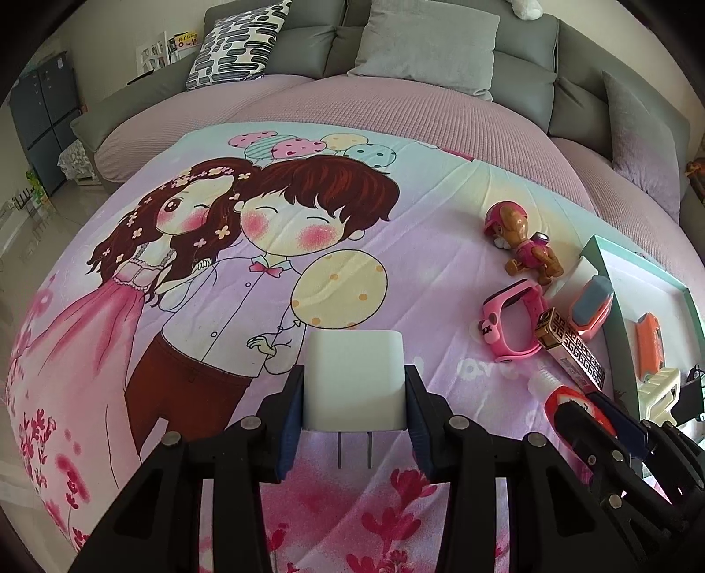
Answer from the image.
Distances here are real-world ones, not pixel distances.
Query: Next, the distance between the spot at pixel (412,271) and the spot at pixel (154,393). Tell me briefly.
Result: About 19.2 cm, straight-line.
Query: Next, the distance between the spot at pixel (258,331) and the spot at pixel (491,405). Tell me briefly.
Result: About 14.8 cm, straight-line.
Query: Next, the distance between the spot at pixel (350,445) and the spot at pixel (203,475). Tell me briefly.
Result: About 8.0 cm, straight-line.
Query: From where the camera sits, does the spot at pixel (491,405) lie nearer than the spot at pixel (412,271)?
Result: yes
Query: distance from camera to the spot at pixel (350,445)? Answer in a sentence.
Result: I'd say 12.5 cm.
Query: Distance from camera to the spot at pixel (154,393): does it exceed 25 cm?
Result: no
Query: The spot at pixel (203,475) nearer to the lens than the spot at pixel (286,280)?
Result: yes
